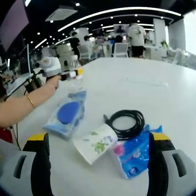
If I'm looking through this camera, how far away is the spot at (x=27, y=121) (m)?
0.301 m
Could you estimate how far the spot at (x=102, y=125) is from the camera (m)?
0.176 m
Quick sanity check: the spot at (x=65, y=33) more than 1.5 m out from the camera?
Yes
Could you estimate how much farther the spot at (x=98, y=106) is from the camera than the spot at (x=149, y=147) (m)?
0.246 m
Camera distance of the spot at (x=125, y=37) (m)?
2.440 m
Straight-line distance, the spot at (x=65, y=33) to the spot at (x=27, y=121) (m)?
5.488 m
